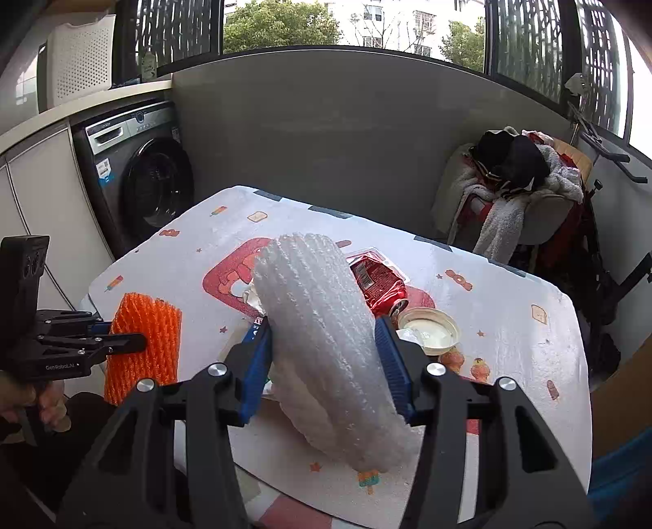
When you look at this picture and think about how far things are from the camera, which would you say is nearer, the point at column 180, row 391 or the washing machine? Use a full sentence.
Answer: Weighing the point at column 180, row 391 against the washing machine for camera distance, the nearer is the point at column 180, row 391.
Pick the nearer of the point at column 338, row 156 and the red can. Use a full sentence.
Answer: Weighing the point at column 338, row 156 against the red can for camera distance, the nearer is the red can.
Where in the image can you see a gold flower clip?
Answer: I can't tell, because I don't see any gold flower clip.
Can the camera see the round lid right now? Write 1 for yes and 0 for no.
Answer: 1
